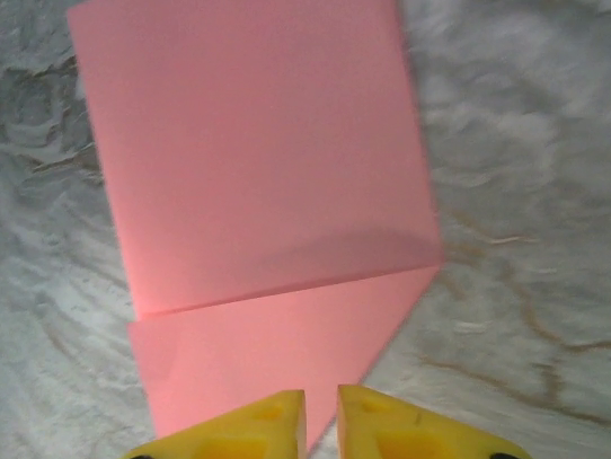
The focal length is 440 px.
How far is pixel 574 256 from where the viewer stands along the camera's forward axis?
0.096 metres

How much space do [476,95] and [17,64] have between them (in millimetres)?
210

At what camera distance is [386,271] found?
0.386 ft

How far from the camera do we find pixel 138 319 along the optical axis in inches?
6.01

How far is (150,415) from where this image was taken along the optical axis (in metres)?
0.162

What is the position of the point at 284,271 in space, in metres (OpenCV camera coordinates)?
(-0.006, 0.012, 0.131)

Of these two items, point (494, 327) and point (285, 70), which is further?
point (285, 70)

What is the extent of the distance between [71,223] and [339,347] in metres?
0.132

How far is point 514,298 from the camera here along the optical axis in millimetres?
101

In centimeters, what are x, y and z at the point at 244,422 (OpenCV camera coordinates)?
(-1.0, 3.3, 7.4)

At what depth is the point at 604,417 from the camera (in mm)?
92

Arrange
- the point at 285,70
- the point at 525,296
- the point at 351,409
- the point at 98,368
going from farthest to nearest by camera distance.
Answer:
1. the point at 98,368
2. the point at 285,70
3. the point at 525,296
4. the point at 351,409

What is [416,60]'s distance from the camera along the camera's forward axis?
11.5cm

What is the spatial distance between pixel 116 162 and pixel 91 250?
5.4 cm

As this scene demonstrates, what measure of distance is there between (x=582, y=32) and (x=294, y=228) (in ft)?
0.278

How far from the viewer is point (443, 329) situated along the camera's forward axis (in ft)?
0.360

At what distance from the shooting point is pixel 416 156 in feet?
0.374

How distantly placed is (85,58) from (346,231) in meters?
0.106

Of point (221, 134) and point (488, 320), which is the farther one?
point (221, 134)

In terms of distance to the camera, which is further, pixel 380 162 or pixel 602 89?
pixel 380 162

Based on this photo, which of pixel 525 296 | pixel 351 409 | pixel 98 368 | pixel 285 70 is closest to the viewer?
pixel 351 409

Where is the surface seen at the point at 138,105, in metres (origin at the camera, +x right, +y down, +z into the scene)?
(-0.052, -0.039, 0.139)

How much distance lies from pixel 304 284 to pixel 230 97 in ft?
0.202
